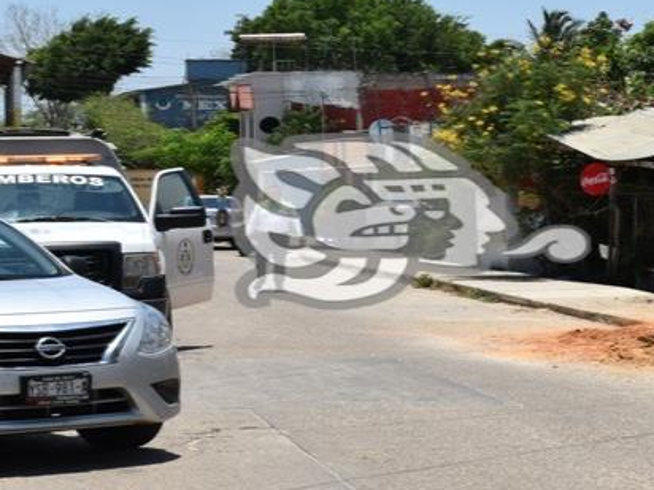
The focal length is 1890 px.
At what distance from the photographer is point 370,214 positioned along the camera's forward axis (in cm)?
3915

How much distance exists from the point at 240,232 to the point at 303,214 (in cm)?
362

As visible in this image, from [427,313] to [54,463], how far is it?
1471cm

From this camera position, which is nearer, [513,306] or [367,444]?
[367,444]

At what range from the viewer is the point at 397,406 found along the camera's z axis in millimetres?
13891

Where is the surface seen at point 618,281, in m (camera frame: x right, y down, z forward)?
(5.01, 0.63, 32.39)

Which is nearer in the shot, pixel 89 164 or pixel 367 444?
pixel 367 444

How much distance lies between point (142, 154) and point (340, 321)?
52.8 meters

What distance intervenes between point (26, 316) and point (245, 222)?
3196 cm

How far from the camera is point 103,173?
17.9 m

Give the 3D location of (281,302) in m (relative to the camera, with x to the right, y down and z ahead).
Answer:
(-0.65, 0.82, 27.30)

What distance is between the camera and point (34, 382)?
10394 mm

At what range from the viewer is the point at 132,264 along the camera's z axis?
16671mm

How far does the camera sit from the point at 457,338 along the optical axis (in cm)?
2105

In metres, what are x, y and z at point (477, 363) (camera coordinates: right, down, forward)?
(1.41, 1.12, 17.75)

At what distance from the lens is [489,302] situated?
94.0 ft

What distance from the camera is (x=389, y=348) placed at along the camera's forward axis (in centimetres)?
1938

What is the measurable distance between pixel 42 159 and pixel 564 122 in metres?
16.6

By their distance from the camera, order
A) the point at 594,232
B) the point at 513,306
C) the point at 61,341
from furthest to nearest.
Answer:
the point at 594,232, the point at 513,306, the point at 61,341

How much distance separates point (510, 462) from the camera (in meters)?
11.0

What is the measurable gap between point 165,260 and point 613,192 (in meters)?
15.0

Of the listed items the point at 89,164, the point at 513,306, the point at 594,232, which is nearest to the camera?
the point at 89,164
